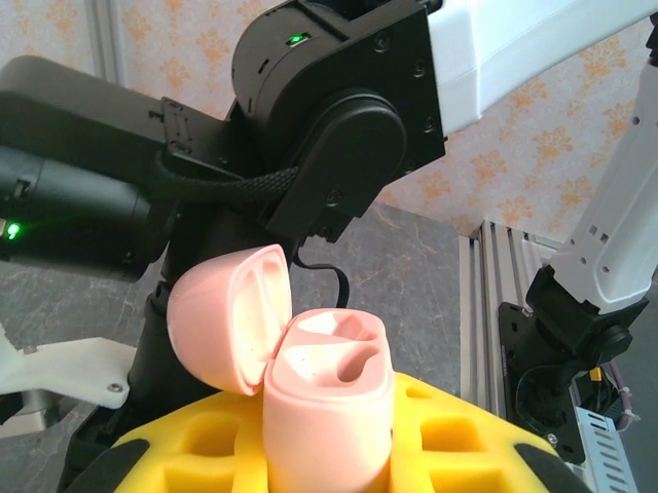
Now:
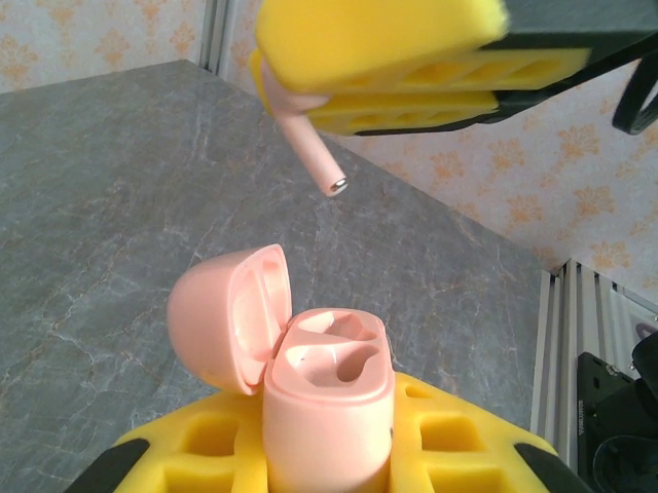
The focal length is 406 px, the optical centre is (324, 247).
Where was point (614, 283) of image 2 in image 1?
[525, 233]
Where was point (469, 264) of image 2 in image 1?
[390, 248]
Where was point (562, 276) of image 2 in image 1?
[480, 238]
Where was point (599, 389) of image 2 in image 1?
[517, 332]
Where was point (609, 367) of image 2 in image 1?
[524, 310]
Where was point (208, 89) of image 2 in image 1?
hidden
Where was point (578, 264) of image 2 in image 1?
[491, 224]
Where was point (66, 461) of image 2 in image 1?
out of view
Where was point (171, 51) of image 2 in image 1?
hidden
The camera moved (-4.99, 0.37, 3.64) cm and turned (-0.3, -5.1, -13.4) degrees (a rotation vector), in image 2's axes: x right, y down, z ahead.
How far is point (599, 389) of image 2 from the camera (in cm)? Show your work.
Match in image 1: (517, 332)
Lens distortion: small
With the camera's turn undone = (517, 332) rotated by (0.3, 5.1, 13.4) degrees = (536, 382)
Disparity in x = 536 - 599 = -63 px
Pixels from centre = 536 - 324 = 212 px
Depth = (focal length · move right - pixels from centre · move ahead) / disparity = (406 · (-4.99) - 212 · 3.64) / (-63) = (-2025.94 - 771.68) / (-63) = -2797.62 / (-63) = 44.4 cm
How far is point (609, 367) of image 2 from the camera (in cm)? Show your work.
Match in image 1: (524, 310)
Lens distortion: small
With the camera's turn undone = (524, 310) rotated by (0.3, 5.1, 13.4) degrees = (549, 362)
Disparity in x = 549 - 609 = -60 px
Pixels from centre = 549 - 324 = 225 px
Depth = (focal length · move right - pixels from centre · move ahead) / disparity = (406 · (-4.99) - 225 · 3.64) / (-60) = (-2025.94 - 819) / (-60) = -2844.94 / (-60) = 47.4 cm
